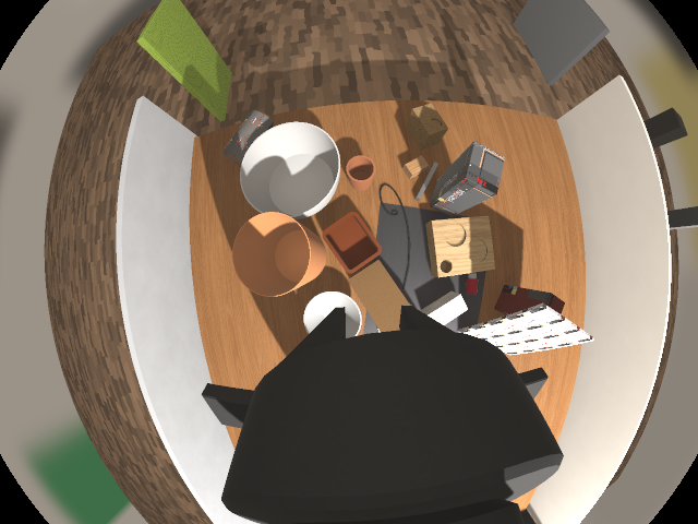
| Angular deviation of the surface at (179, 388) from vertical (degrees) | 0 |
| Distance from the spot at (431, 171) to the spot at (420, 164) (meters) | 0.03 |
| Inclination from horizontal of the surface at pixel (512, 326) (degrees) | 65 |
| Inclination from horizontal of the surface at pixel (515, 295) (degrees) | 90 |
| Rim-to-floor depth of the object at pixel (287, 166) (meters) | 0.10 |
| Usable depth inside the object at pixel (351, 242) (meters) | 0.04 |
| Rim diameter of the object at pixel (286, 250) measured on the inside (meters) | 0.11 |
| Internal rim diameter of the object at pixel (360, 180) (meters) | 0.05 |
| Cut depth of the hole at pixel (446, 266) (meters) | 0.03 |
